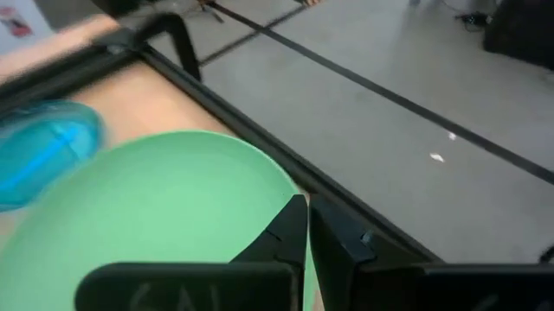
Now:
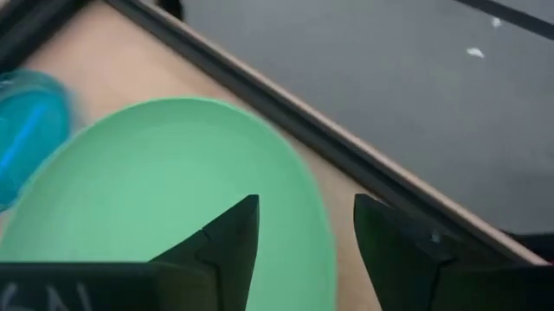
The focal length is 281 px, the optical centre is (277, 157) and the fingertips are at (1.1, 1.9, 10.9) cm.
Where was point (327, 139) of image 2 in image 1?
[307, 172]
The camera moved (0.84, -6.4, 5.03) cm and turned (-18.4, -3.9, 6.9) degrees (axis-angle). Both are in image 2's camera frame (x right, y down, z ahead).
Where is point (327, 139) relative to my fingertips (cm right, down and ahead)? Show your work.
Match in image 1: (307, 172)
Lens distortion: small
Corrected for the turn = (307, 172) rotated by (18.4, 3.9, -6.9) degrees = (324, 75)
Parallax in y = 75 - 139 = -64 px
Pixels from centre = 75 - 157 = -82 px
Depth = (focal length * move down - pixels from centre * move ahead) / parallax = (281 * (-6.4) - (-82) * 5.03) / (-64) = (-1798.4 - (-412.46)) / (-64) = -1385.94 / (-64) = 21.7 cm
Right of the camera = (x - centre x) * depth / focal length = (327 - 277) * 21.7 / 281 = 3.9 cm
Down from the camera = (y - centre y) * depth / focal length = (139 - 157) * 21.7 / 281 = -1.4 cm
Offset = (right, down, depth) - fingertips = (3.9, -1.4, 21.7) - (1.1, 1.9, 10.9) = (2.8, -3.3, 10.8) cm
Between the fingers? no
